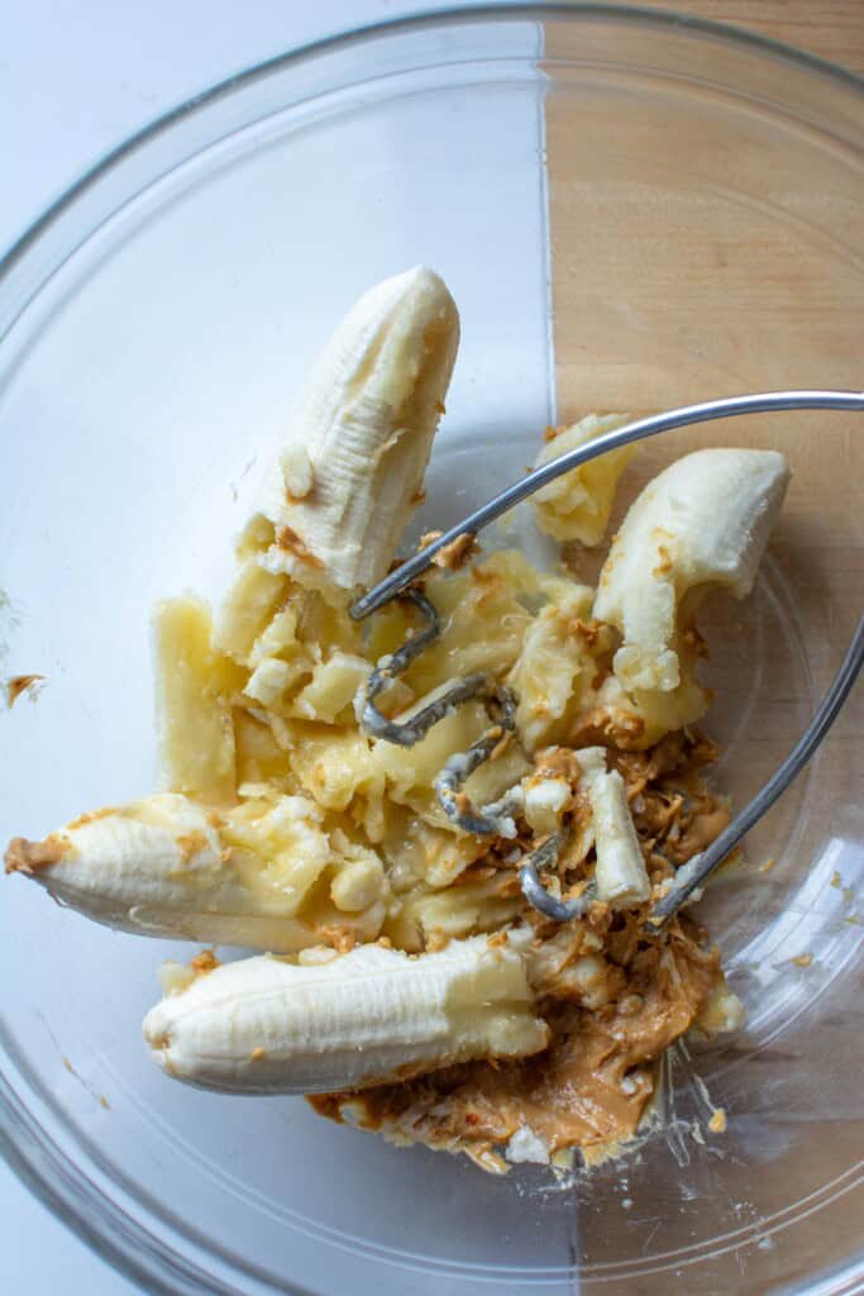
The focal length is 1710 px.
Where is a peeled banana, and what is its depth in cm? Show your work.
Pixel: (345, 1018)
Endpoints: (144, 1037), (529, 997)
Size in the image = √((529 − 144)² + (1037 − 997)²) = 387 px
Real size ≈ 8.5 cm
Depth = focal length × real size ÷ size in the image = 1710 × 8.5 ÷ 387 = 37.6 cm
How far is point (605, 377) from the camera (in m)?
0.45
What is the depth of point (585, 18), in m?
0.41
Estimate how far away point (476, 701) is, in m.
0.41
